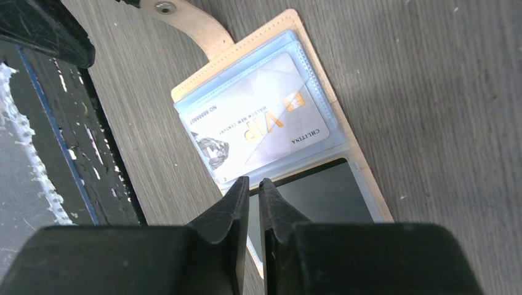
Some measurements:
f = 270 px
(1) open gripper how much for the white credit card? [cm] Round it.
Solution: 5 cm
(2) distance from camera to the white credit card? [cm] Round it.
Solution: 16 cm
